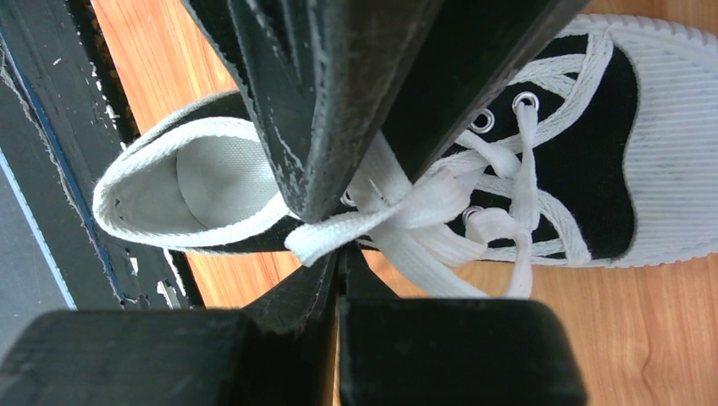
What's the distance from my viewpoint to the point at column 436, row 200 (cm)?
It's 8.7 cm away.
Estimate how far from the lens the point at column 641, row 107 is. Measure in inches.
4.4 in.
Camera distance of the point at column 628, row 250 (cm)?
12.2 cm from the camera.
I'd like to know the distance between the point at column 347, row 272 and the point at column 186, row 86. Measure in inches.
6.7 in or so.
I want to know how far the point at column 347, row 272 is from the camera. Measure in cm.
Looks like 10.2 cm.
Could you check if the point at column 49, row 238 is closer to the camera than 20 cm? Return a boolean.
false
